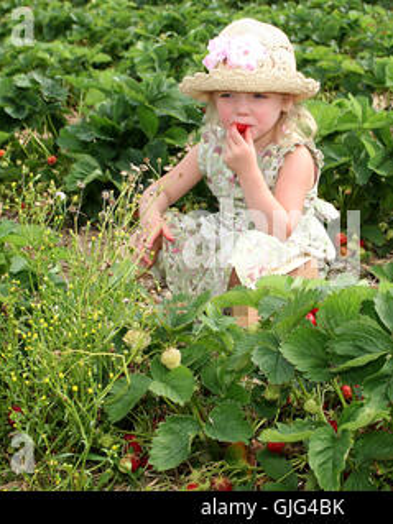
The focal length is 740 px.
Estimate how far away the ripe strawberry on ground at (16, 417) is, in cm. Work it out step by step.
Endpoints: (14, 404), (14, 426)
True span ~ 6.8 cm
Span in the image = 426 - 404 = 22 px
Distance from the camera = focal length * true span / span in the image = 740 * 6.8 / 22 = 228.7 cm
